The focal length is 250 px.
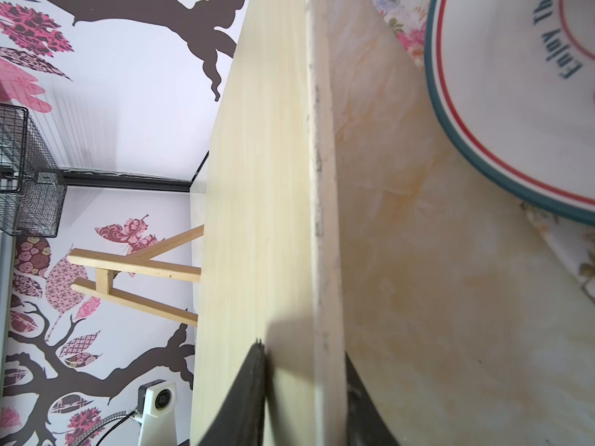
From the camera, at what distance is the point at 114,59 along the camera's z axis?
424mm

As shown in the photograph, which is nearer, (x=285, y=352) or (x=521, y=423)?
(x=285, y=352)

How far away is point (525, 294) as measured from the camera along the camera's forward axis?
132mm

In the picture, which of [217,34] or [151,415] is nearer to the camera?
[151,415]

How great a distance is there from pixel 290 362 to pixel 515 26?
18.0 cm

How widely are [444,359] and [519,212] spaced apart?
97 mm

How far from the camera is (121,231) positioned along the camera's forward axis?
2.650 feet

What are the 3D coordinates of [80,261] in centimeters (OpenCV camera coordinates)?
(-31.4, 5.1, 36.3)

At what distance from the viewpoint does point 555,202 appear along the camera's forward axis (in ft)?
0.362

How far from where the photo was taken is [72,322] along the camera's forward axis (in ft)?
2.318

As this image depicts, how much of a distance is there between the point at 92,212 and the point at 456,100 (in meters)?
0.967

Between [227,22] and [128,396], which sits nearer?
[227,22]

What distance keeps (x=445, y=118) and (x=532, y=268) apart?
0.289ft

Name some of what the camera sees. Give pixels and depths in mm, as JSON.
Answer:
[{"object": "white plate", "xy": [529, 115], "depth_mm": 121}]

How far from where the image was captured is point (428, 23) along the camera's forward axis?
0.496 feet

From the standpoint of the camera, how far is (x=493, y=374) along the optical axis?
14.4 cm

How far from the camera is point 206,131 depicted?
62.7 cm

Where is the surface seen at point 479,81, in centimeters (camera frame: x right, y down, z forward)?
(10.1, -7.3, 13.6)
